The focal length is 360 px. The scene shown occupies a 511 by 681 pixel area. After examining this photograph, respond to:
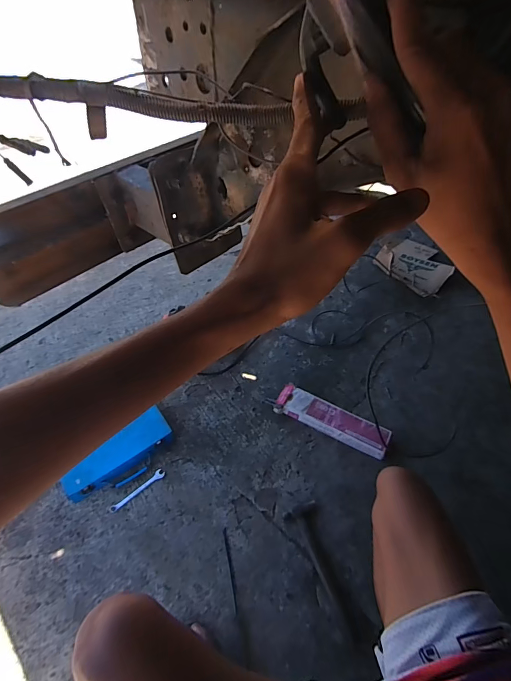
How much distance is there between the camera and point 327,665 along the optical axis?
68.2 cm

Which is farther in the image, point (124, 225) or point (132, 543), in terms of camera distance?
point (132, 543)

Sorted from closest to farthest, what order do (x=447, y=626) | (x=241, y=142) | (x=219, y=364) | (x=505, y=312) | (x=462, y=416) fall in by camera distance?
(x=505, y=312), (x=241, y=142), (x=447, y=626), (x=462, y=416), (x=219, y=364)

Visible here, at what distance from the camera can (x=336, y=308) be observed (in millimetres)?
1344

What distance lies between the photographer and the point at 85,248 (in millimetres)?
690

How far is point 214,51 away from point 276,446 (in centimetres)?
86.9

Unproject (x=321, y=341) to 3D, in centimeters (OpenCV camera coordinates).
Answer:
(23.1, 0.3, 126.4)

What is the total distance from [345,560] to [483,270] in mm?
762

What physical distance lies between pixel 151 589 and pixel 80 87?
89.3cm

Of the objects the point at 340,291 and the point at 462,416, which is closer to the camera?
the point at 462,416

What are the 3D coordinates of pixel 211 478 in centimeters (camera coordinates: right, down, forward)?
(-11.6, 36.3, 95.1)

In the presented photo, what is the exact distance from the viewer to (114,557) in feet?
2.720

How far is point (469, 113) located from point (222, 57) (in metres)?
0.318

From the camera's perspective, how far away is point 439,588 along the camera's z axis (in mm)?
533

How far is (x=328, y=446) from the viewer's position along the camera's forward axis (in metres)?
0.985

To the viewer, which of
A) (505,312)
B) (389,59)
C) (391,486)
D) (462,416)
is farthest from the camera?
(462,416)

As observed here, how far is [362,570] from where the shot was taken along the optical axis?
2.544 ft

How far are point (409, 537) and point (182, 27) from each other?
30.70 inches

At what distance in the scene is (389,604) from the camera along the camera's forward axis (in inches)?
22.57

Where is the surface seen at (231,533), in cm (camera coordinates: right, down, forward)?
(-5.6, 45.3, 85.1)

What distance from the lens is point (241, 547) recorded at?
2.724ft

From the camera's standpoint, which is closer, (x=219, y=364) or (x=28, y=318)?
(x=219, y=364)

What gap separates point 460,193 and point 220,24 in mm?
329
